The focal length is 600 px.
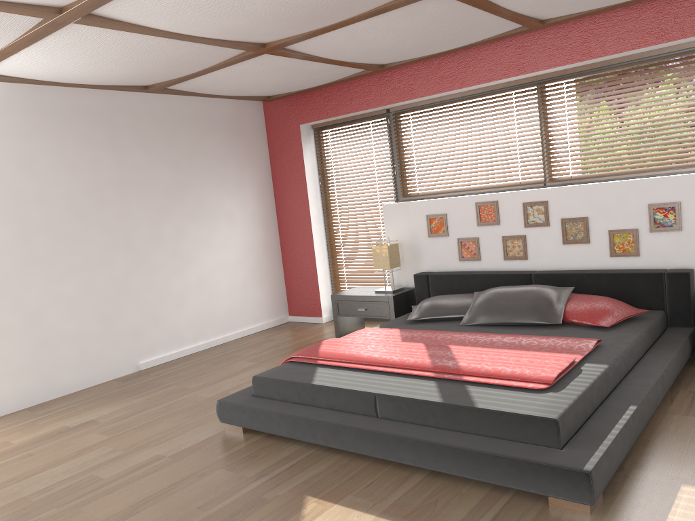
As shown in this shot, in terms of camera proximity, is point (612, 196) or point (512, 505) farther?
point (612, 196)

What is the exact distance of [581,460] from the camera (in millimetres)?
2339

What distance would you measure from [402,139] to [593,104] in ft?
5.68

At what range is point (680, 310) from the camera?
4026 millimetres

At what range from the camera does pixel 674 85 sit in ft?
14.0

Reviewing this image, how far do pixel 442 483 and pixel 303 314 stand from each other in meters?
4.07

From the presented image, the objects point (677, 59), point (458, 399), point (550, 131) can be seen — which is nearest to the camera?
point (458, 399)

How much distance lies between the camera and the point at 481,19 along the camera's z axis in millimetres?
3938

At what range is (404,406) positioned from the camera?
2.92 metres

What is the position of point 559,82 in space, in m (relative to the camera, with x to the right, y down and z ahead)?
(1.69, -1.42, 4.80)

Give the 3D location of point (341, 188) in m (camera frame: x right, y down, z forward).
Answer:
(-0.06, -0.74, 6.24)

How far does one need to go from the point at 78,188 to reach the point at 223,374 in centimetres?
192

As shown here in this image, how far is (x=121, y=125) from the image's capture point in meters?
5.21

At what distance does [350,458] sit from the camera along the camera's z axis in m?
3.03

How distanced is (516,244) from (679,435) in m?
2.22

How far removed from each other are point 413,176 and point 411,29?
1918 millimetres

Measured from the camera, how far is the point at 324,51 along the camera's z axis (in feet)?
14.2

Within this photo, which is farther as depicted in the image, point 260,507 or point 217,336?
point 217,336

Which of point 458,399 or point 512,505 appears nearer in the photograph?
point 512,505

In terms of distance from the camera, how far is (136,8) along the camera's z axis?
3038 millimetres

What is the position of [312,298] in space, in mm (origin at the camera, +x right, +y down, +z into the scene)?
(-377, 407, 6496)

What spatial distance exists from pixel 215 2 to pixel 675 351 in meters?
3.21

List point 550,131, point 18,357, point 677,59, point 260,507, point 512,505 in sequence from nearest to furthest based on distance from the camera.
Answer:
point 512,505, point 260,507, point 677,59, point 18,357, point 550,131
